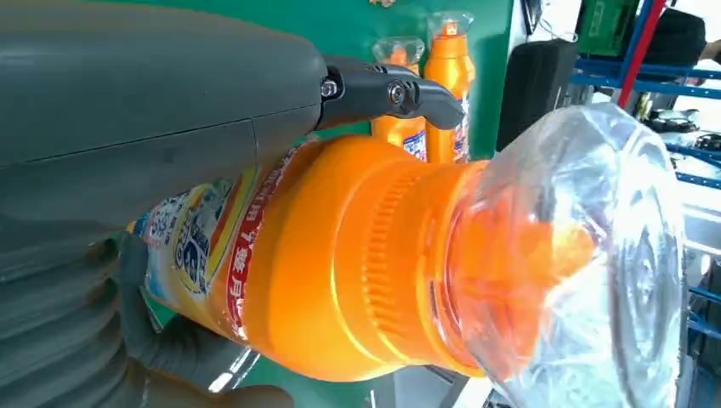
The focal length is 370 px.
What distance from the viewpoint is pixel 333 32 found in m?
0.45

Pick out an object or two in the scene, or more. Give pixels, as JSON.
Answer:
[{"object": "held bottle", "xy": [357, 255]}]

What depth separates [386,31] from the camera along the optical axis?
1.704ft

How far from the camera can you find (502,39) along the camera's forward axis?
32.33 inches
